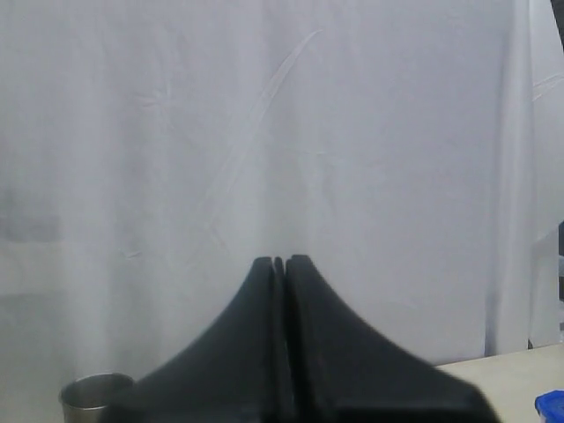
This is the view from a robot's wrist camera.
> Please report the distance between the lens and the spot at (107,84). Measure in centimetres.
Its depth is about 62.7 cm.
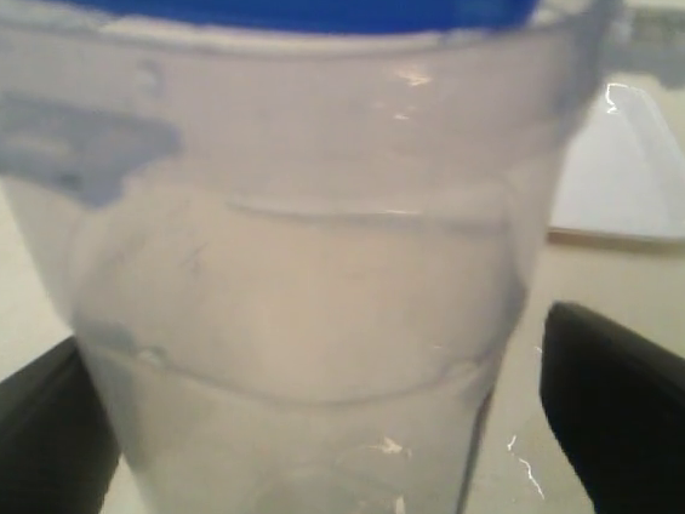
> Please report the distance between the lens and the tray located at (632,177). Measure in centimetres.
Its depth is about 33.9 cm.
